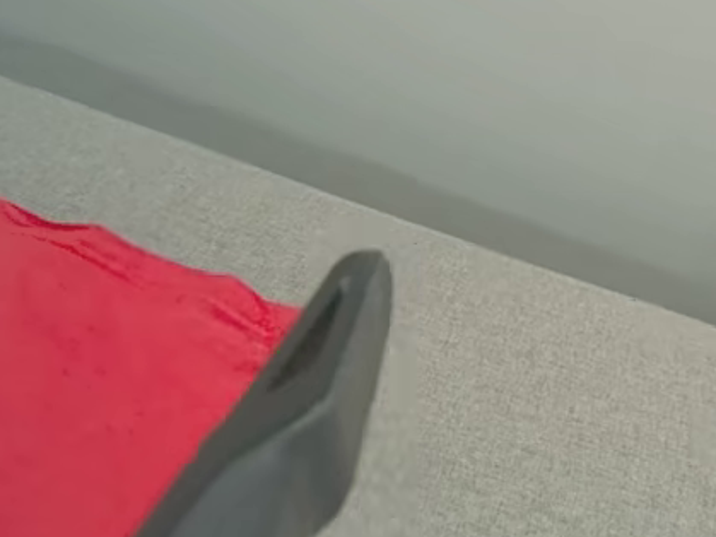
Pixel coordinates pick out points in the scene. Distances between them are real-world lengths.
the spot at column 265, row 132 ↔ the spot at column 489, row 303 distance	298 mm
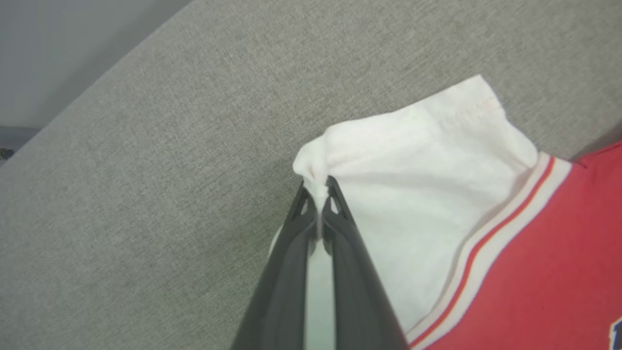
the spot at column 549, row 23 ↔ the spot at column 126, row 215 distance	225 mm
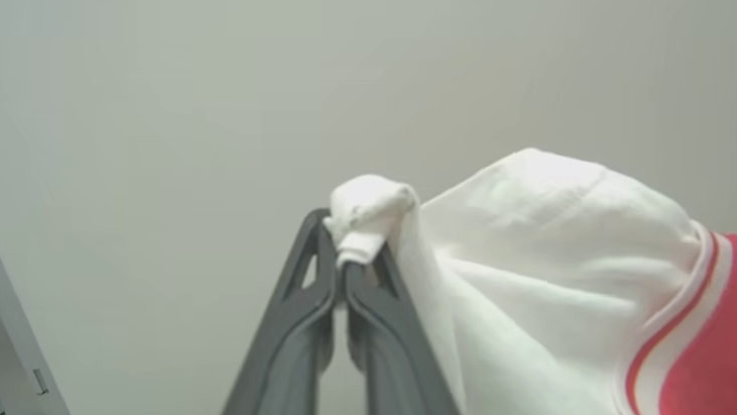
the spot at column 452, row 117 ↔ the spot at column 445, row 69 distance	53 mm
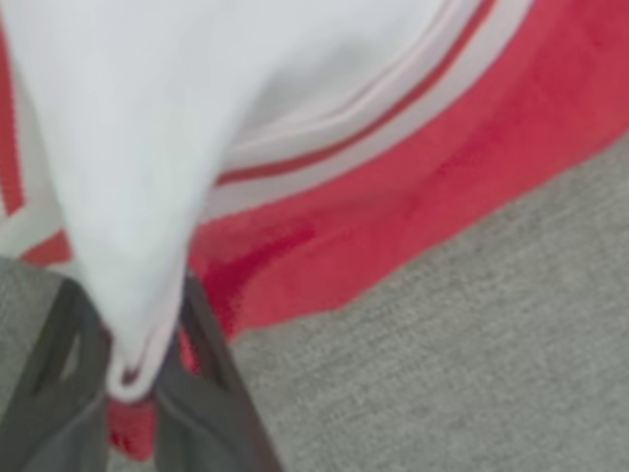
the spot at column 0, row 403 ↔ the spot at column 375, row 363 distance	59 mm
